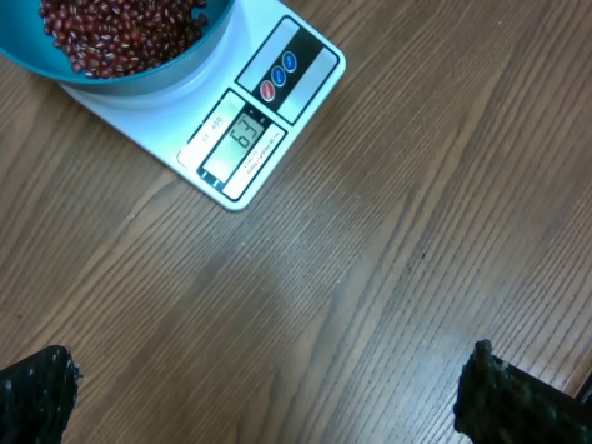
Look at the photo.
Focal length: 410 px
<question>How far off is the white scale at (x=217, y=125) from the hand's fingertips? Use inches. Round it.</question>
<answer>9 inches</answer>
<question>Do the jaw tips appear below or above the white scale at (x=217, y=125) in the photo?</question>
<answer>below</answer>
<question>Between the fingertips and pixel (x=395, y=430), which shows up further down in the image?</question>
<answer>pixel (x=395, y=430)</answer>
